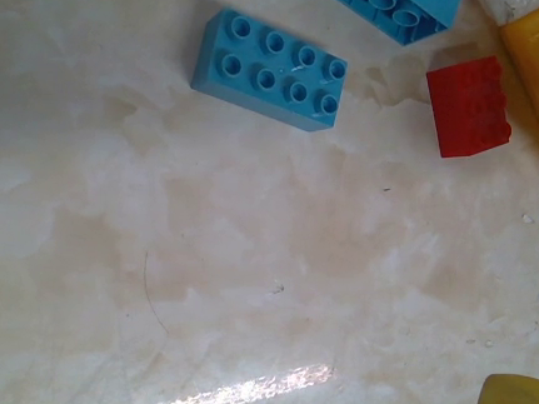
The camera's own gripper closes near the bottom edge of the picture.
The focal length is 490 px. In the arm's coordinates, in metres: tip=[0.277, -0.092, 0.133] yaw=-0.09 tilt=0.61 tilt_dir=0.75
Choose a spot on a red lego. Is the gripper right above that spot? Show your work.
Red lego: pixel (469, 104)
Going straight down, the gripper lands at: (107, 294)
Error right in the picture ≈ 0.179 m
Error up in the picture ≈ 0.089 m
Picture right, in the arm's axes = (cos(yaw), sin(yaw)) = (cos(-0.09), sin(-0.09)) = (0.996, -0.090)
Picture up, in the arm's axes = (-sin(yaw), cos(yaw)) = (0.090, 0.996)
Move = error right * picture right + error up * picture up = 0.179 * (0.996, -0.090) + 0.089 * (0.090, 0.996) = (0.186, 0.073) m
New position = tip + move = (0.277, -0.092) + (0.186, 0.073) = (0.463, -0.019) m
Distance to move = sqrt(0.186^2 + 0.073^2) = 0.200 m
Lined up (within 0.02 m)? 0.200 >= 0.02, so no
